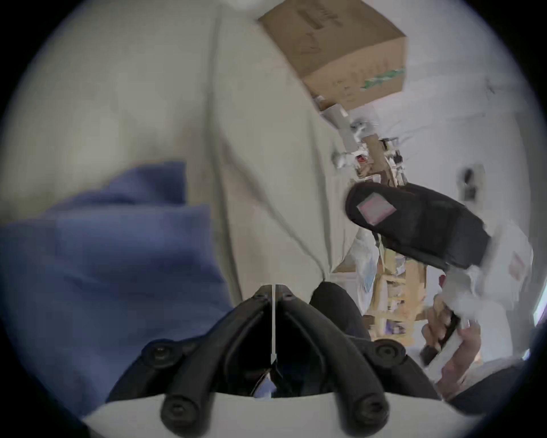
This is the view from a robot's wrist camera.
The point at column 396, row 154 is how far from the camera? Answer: The depth is 181.5 cm.
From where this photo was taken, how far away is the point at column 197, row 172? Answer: 12.4 cm.
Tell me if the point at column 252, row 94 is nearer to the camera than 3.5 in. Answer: No.
